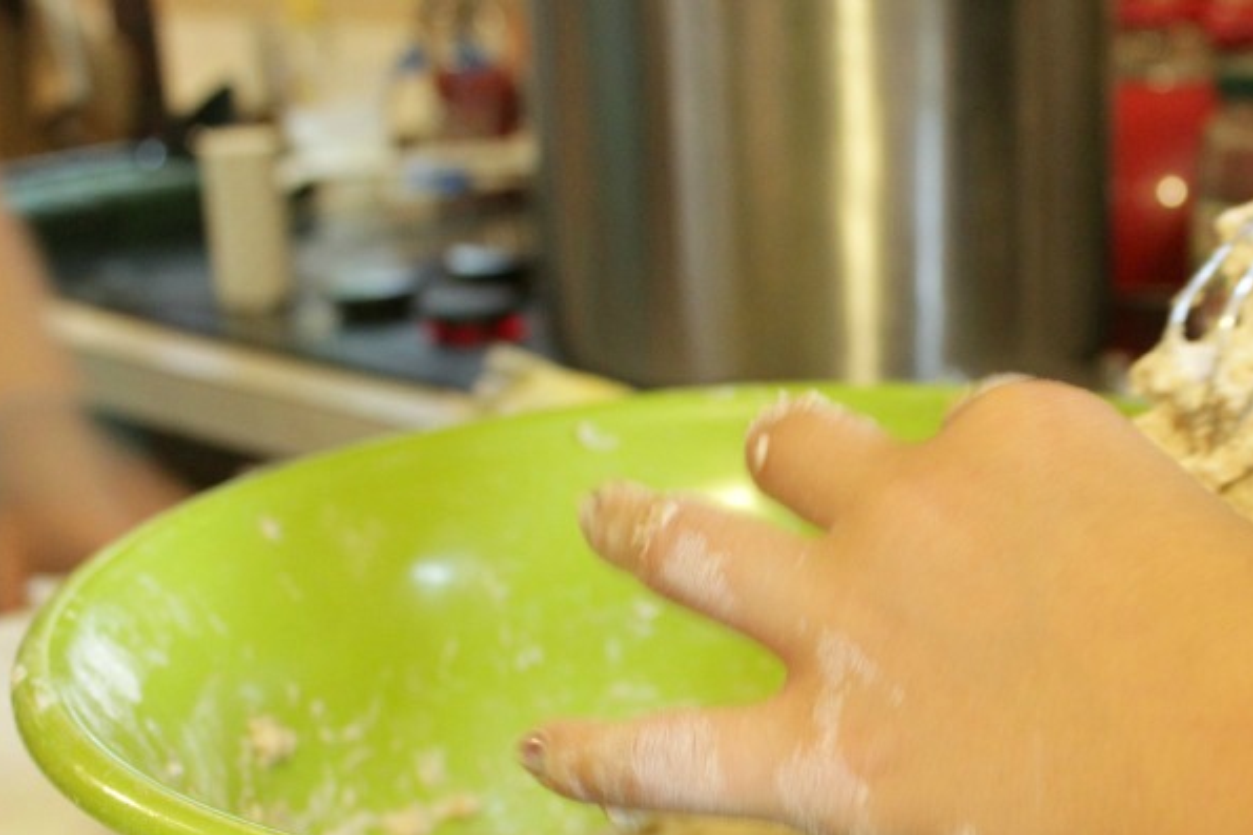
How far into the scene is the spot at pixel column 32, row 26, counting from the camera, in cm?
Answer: 188.5 centimetres
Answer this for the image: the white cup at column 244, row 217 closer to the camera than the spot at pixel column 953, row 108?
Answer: No
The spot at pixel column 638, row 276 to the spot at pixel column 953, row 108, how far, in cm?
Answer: 15.3 centimetres
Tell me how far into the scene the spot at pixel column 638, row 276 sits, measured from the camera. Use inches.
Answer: 44.8 inches
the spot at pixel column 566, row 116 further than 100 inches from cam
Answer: No
